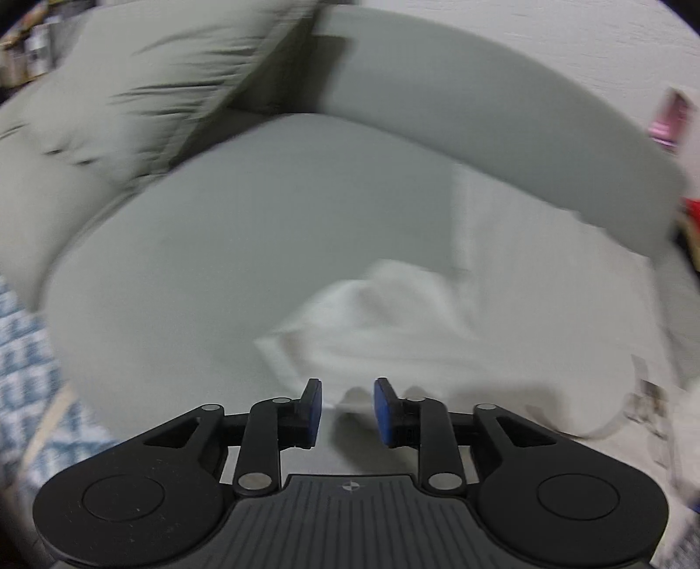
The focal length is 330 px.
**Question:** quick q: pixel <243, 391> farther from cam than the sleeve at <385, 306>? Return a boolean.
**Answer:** False

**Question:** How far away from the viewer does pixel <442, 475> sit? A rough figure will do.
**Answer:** Pixel <442, 475> sits about 0.06 m away.

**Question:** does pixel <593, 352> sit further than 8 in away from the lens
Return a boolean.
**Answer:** True

